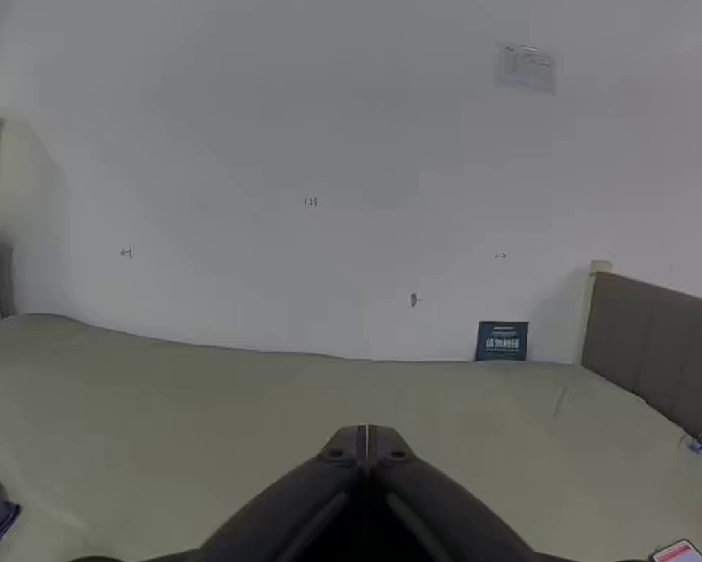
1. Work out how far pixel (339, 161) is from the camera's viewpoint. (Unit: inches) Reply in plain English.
Pixel (339, 161) has a depth from the camera of 45.8 in.
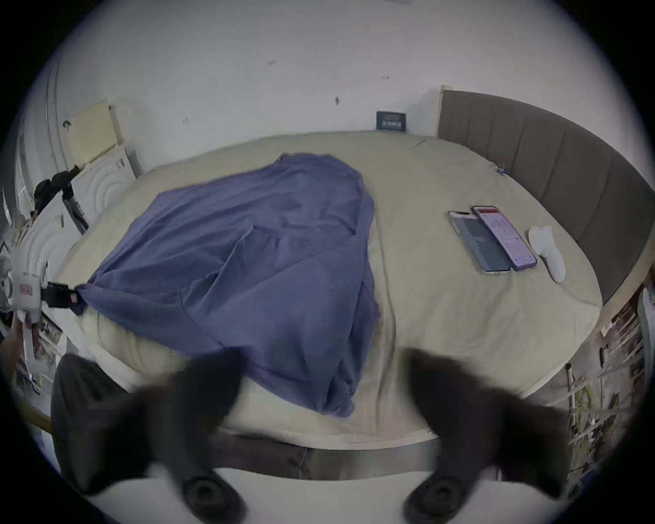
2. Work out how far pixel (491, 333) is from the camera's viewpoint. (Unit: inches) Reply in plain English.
Pixel (491, 333) has a depth from the camera of 6.5 in.
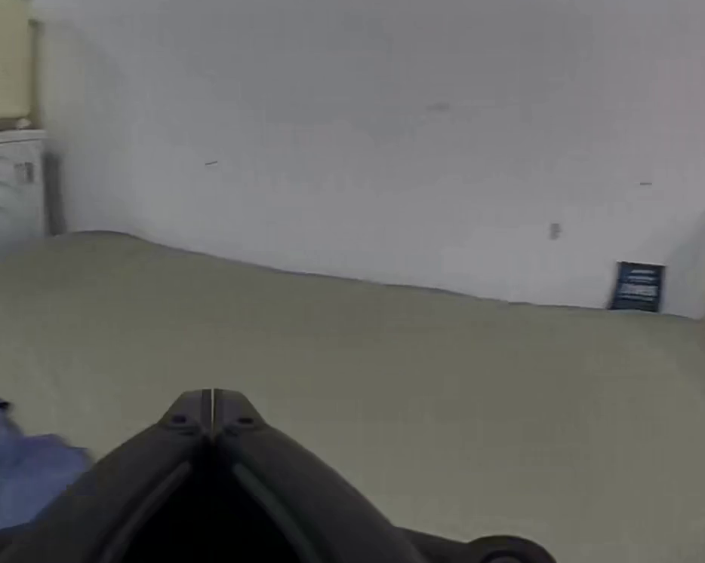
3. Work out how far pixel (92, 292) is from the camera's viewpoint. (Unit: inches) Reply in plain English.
Pixel (92, 292) has a depth from the camera of 31.6 in.
